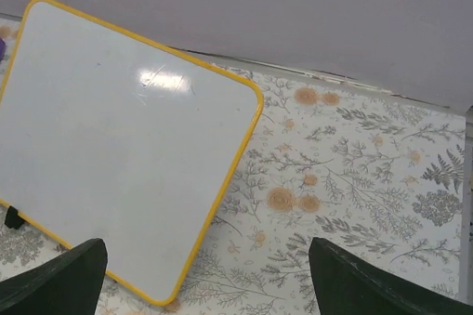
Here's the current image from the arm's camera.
the black clip lateral position vs fingertips (inches)	11 left
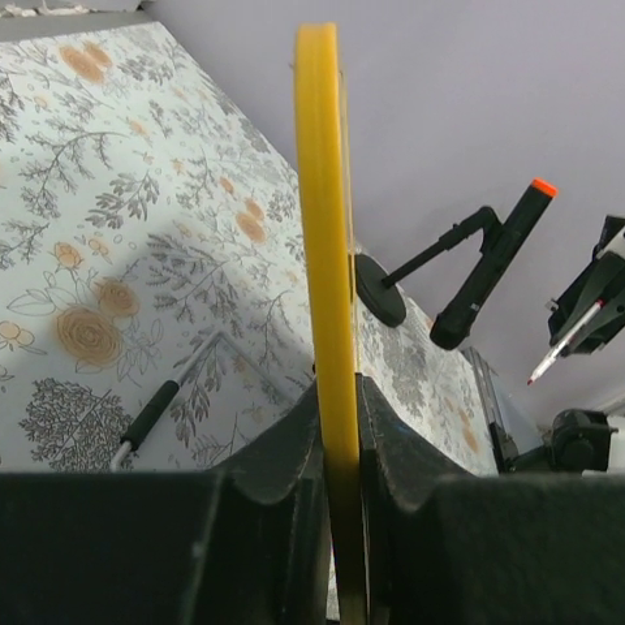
the marker at (x=552, y=354) lateral position vs fingertips (inches)	8 right
